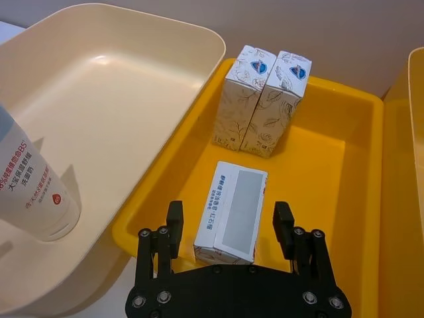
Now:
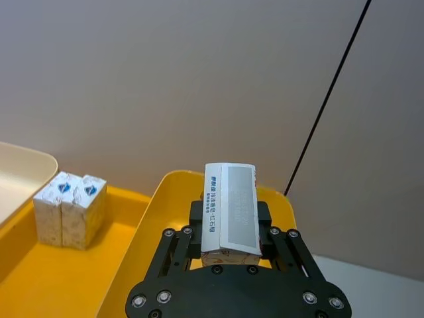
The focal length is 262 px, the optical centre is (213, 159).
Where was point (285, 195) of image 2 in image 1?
out of view
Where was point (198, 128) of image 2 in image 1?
out of view
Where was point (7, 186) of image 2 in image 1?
[156, 74]
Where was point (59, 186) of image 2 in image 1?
[253, 64]
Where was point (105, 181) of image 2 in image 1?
[310, 62]
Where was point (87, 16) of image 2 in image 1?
out of view
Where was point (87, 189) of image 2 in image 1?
[293, 70]
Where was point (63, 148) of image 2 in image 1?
[231, 16]
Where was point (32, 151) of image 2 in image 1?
[188, 24]
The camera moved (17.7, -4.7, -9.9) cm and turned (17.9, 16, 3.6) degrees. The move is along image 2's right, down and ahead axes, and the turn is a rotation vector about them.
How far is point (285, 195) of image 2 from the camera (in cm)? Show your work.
In image 1: out of view, so can't triangulate
Depth ≈ 41.8 cm
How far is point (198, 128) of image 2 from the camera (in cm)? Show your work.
In image 1: out of view, so can't triangulate
Depth ≈ 37.8 cm
